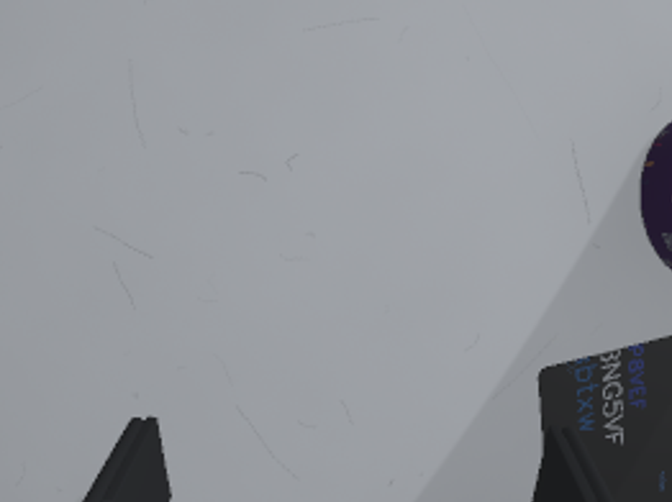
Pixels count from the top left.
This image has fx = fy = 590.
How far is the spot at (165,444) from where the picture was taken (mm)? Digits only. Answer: 156
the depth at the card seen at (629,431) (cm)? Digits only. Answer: 16.4
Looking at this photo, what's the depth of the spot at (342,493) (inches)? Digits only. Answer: 6.3
